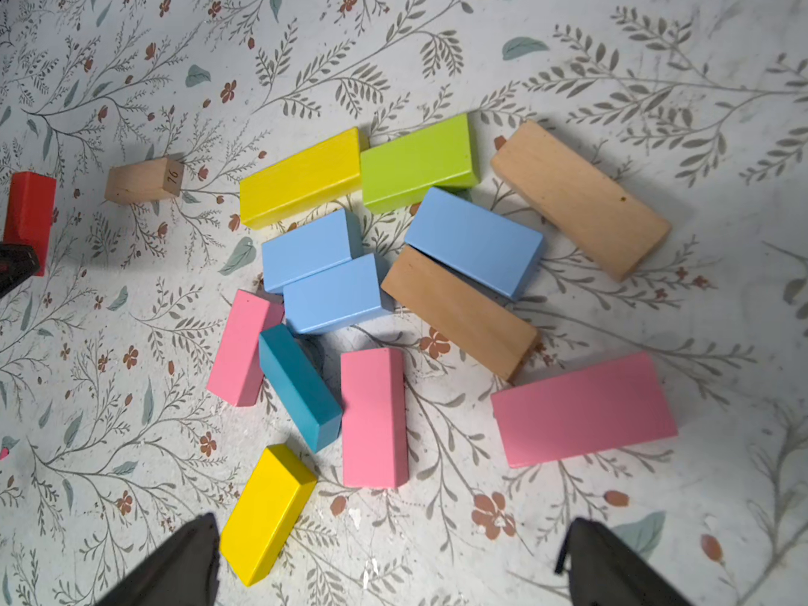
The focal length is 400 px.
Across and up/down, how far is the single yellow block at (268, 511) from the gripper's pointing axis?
left by 68 mm, then down by 92 mm
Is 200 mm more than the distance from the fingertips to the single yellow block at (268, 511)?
yep
